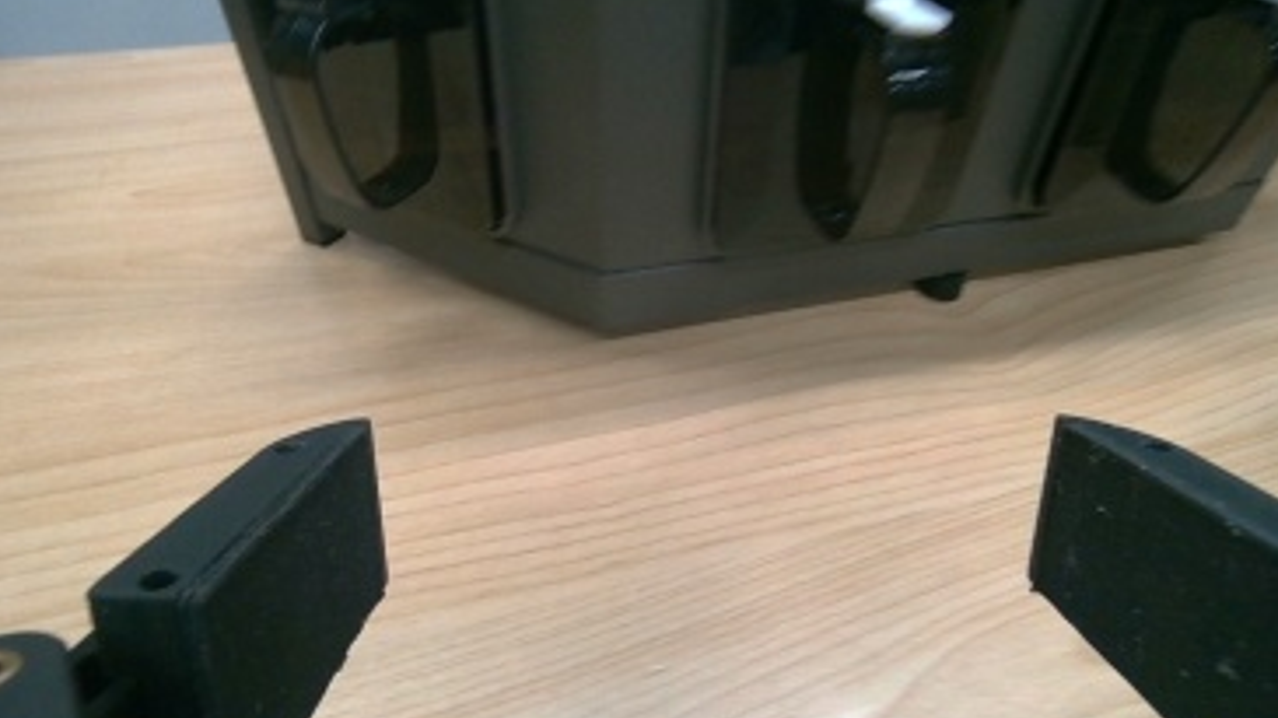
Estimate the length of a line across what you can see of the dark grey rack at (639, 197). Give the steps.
Actual size ≈ 37.2 cm
Opposite edges: (278, 159), (1276, 159)
Size in the image = 1276 − 278 = 998 px
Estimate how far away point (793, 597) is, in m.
0.196
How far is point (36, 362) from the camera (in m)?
0.259
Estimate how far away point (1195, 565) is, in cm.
7.5
